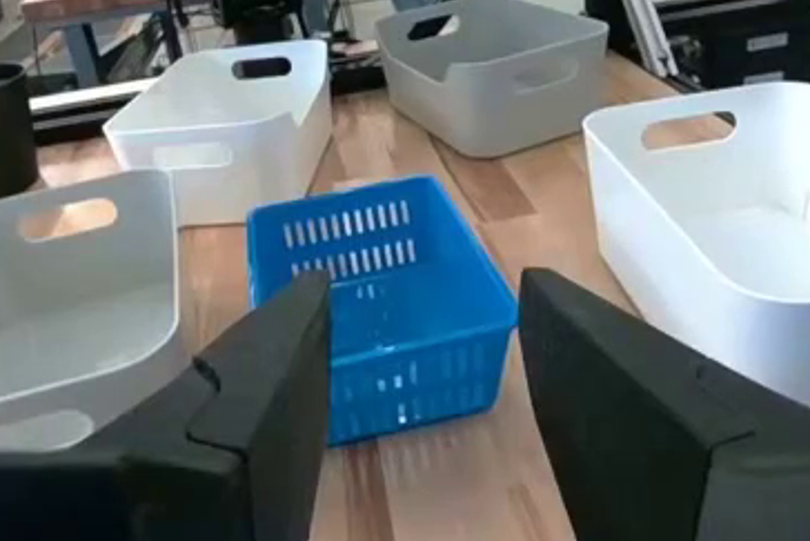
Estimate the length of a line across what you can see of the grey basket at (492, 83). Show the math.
Physical size ≈ 19.6 cm
Edge pixels: (390, 95), (604, 52)
Size in pixels = √((604 - 390)² + (95 - 52)²) = 218 px
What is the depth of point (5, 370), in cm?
40.1
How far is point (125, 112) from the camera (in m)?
0.551
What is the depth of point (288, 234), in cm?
42.7
